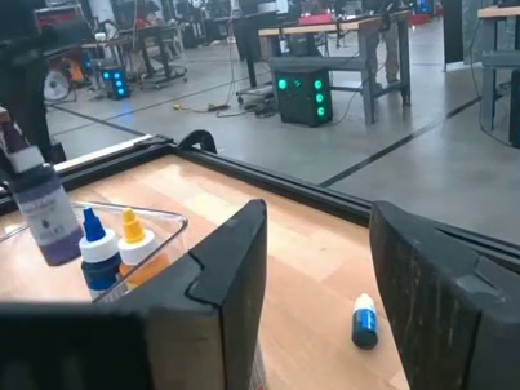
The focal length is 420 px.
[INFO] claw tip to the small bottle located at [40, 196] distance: 281 millimeters
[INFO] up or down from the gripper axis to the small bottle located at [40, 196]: down
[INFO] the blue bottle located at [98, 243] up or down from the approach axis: down
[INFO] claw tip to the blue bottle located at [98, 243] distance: 254 millimeters
